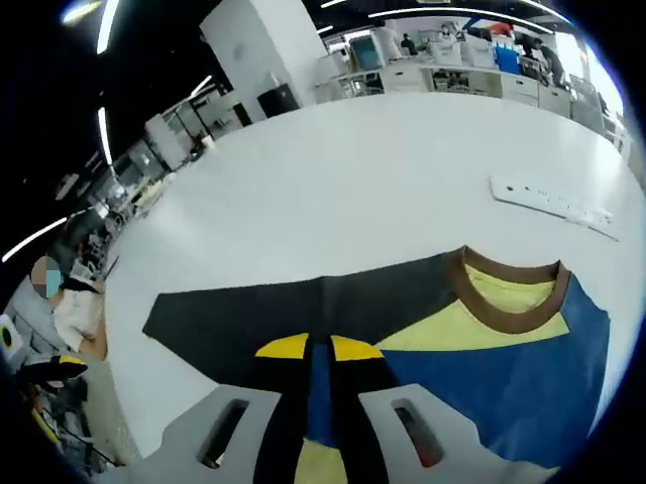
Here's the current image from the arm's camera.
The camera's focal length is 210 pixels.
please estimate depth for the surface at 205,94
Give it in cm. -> 555.8 cm
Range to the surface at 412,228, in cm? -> 22.1 cm
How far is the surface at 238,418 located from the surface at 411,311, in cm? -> 15.3 cm
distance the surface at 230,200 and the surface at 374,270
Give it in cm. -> 36.8 cm
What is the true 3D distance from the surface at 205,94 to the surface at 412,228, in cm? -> 870.0 cm
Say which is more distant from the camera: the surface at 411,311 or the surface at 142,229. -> the surface at 142,229
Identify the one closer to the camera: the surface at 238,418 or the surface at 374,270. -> the surface at 238,418
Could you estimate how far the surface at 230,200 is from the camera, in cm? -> 44.1 cm
